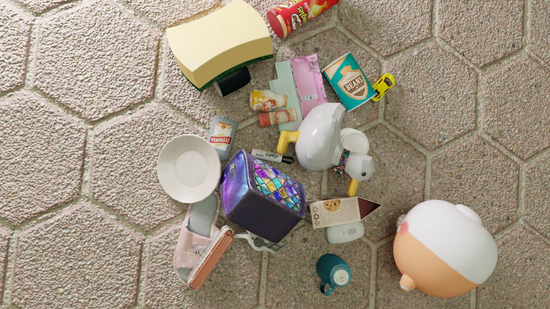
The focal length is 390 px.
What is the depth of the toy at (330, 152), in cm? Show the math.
Edge pixels: (285, 130), (367, 179)
Real size ≈ 26.1 cm
Size in pixels = √((367 - 285)² + (179 - 130)²) = 96 px
Distance = focal length · real size / size in pixels = 390 · 26.1 / 96 = 106.0 cm
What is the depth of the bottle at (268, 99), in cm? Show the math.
Edge pixels: (249, 100), (287, 100)
Real size ≈ 10.9 cm
Size in pixels = 287 - 249 = 38 px
Distance = focal length · real size / size in pixels = 390 · 10.9 / 38 = 111.9 cm
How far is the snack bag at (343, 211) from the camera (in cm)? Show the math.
Edge pixels: (305, 214), (380, 205)
Real size ≈ 21.7 cm
Size in pixels = √((380 - 305)² + (214 - 205)²) = 76 px
Distance = focal length · real size / size in pixels = 390 · 21.7 / 76 = 111.4 cm
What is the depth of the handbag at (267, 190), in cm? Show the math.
Edge pixels: (221, 174), (302, 219)
Real size ≈ 24.5 cm
Size in pixels = √((302 - 221)² + (219 - 174)²) = 93 px
Distance = focal length · real size / size in pixels = 390 · 24.5 / 93 = 102.7 cm
